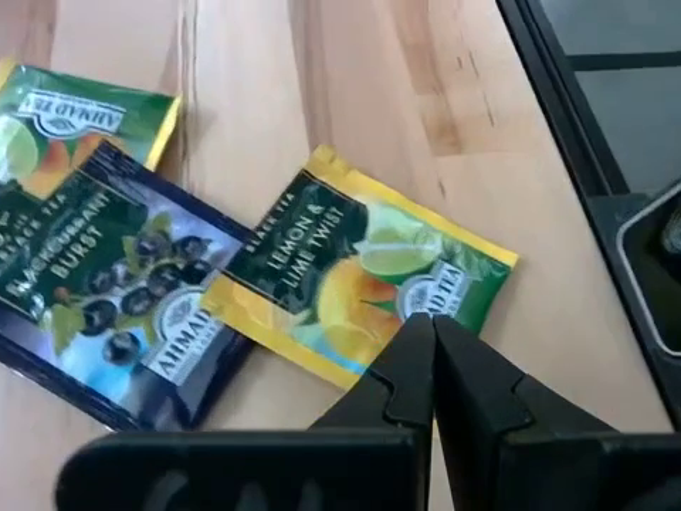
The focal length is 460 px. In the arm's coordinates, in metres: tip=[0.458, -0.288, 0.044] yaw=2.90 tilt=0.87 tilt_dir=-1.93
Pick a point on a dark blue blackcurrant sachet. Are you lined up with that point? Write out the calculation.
Dark blue blackcurrant sachet: at (108, 307)
Going straight down, the gripper lands at: (422, 364)
Offset right in the image ≈ -0.087 m
Offset up in the image ≈ 0.013 m
Image right, in the arm's axes = (cos(yaw), sin(yaw)) = (cos(2.90), sin(2.90)) = (-0.971, 0.239)
Image up, in the arm's axes = (-sin(yaw), cos(yaw)) = (-0.239, -0.971)
Move = offset right * image right + offset up * image up = -0.087 * (-0.971, 0.239) + 0.013 * (-0.239, -0.971) = (0.081, -0.033) m
Target = tip + move = (0.458, -0.288) + (0.081, -0.033) = (0.539, -0.321) m
Length of the move = sqrt(0.081^2 + (-0.033)^2) = 0.087 m
Lined up (within 0.02 m)? 0.087 >= 0.02, so no
